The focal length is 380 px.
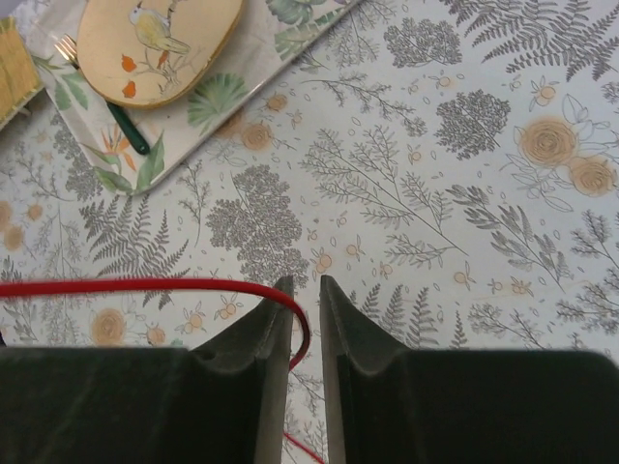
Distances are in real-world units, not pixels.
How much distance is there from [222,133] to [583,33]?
0.33 metres

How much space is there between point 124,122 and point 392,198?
0.29m

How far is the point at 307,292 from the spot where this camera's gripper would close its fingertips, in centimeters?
17.8

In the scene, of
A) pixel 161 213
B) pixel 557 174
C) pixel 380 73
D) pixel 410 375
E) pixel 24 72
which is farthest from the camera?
pixel 24 72

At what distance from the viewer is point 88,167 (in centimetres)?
42.0

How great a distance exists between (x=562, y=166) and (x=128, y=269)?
397 mm

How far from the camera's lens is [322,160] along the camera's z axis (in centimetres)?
34.5

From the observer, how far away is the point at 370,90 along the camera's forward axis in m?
0.35

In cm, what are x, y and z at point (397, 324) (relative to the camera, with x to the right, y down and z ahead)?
(6.9, 7.0, 30.0)

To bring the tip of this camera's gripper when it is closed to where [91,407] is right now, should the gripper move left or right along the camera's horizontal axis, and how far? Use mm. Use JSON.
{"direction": "left", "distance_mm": 16}

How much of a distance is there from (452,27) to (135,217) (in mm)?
353

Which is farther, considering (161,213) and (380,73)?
(161,213)

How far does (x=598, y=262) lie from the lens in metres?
0.27

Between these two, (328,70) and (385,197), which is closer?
(385,197)

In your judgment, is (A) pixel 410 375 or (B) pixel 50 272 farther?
(B) pixel 50 272

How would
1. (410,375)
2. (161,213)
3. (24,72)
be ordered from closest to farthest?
1. (410,375)
2. (161,213)
3. (24,72)

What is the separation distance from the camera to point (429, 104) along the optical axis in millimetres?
329

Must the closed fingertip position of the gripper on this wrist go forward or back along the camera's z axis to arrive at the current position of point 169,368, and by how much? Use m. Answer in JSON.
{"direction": "back", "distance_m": 0.116}

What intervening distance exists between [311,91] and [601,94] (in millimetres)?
238

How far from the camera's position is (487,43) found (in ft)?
1.07

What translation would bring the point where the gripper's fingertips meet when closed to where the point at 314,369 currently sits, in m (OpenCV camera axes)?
(0.005, 0.090, 0.161)

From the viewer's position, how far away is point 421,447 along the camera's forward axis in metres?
0.03

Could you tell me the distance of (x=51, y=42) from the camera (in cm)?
47.3

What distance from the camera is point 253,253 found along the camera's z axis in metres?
0.34

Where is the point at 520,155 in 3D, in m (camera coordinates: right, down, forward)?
(0.168, -0.065, 0.300)

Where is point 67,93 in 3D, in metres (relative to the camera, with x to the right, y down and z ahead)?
(-0.289, -0.170, 0.447)

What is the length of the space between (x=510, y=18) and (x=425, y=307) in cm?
26.0
